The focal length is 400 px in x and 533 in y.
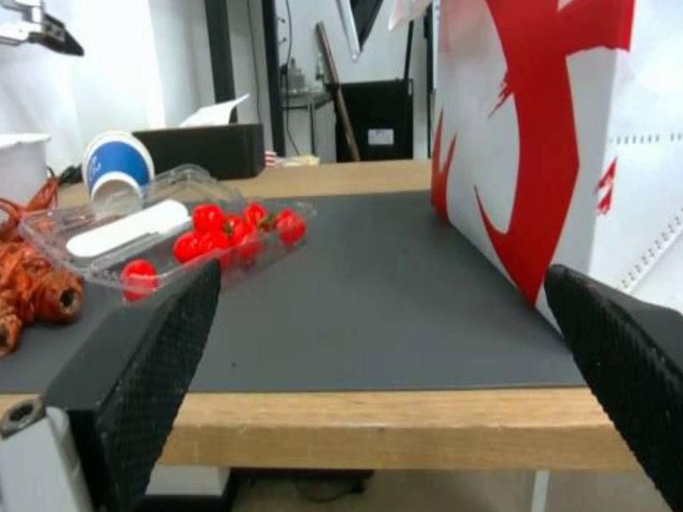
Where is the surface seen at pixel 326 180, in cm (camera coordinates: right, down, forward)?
(-2.5, -10.2, 71.3)

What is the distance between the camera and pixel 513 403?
0.21 meters

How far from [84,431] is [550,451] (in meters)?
0.21

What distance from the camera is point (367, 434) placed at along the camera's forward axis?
0.21 m

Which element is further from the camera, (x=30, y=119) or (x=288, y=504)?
(x=288, y=504)

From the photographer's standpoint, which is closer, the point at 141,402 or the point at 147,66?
the point at 141,402

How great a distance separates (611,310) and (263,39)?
4.484 ft

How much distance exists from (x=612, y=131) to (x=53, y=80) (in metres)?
1.02

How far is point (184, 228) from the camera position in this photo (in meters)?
0.42

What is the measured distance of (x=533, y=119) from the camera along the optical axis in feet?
0.84

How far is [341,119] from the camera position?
2.72 m

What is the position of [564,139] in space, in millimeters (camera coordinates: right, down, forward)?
(134, -52, 232)

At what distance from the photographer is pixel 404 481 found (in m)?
1.14

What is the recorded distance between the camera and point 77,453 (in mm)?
70

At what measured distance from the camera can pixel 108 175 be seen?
49.9 cm

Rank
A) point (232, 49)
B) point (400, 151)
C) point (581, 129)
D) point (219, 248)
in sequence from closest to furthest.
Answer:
point (581, 129)
point (219, 248)
point (232, 49)
point (400, 151)

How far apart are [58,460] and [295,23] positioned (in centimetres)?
285.7

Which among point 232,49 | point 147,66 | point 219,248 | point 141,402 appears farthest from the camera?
point 232,49

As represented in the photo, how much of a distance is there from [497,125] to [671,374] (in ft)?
0.81

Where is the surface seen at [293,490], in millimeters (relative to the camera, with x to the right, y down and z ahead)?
(-136, 507, 1133)

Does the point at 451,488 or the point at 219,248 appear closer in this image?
the point at 219,248

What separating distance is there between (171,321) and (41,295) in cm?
30.4

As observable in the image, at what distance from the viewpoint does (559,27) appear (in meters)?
0.22
